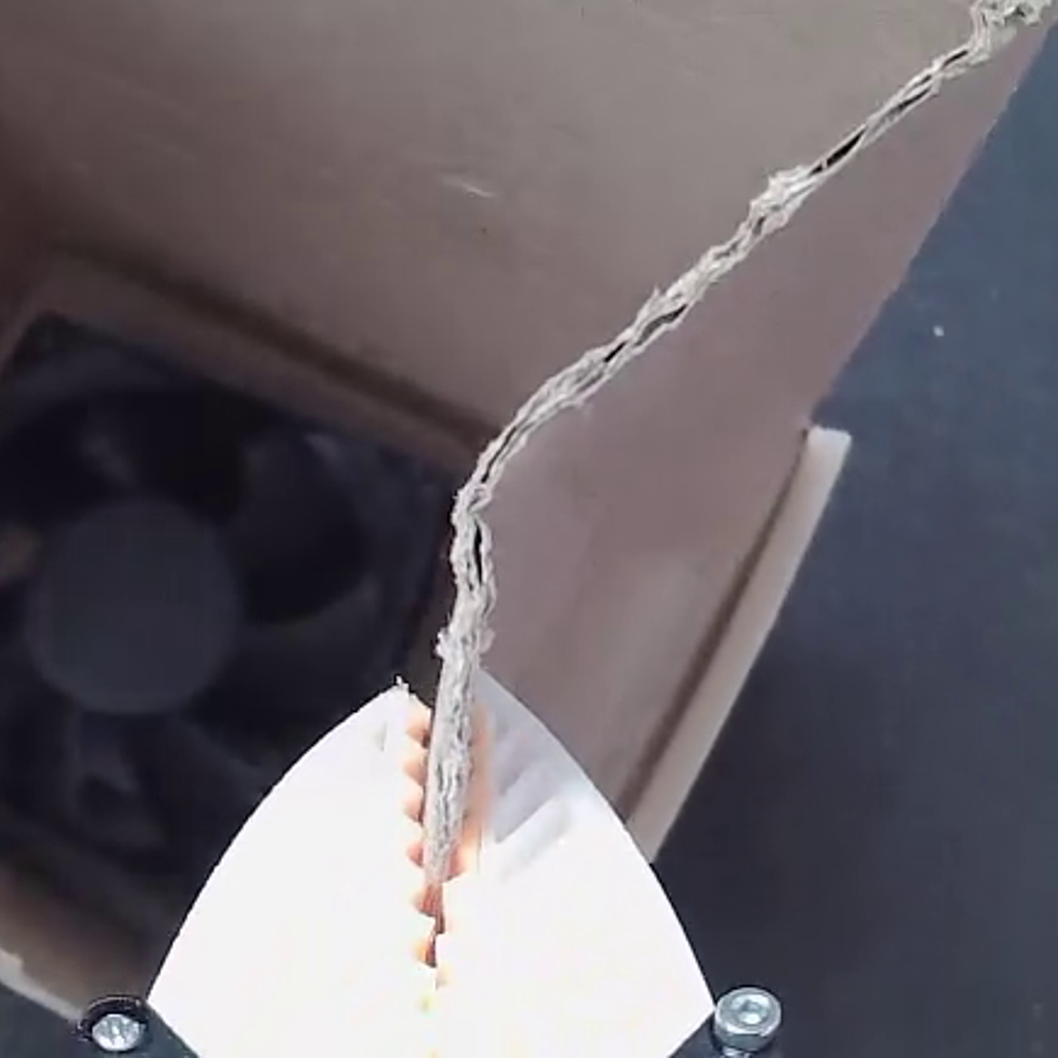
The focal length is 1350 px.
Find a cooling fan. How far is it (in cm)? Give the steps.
Position in the image: (159, 577)
Endpoints: (51, 828), (249, 400)
Apparent size = √((249 − 51)² + (828 − 400)²) = 472 px
Physical size ≈ 10.0 cm
Depth = focal length × physical size ÷ apparent size = 1350 × 10.0 ÷ 472 = 28.6 cm
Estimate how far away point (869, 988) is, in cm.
25.4
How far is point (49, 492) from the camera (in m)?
0.281
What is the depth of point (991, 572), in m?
0.280
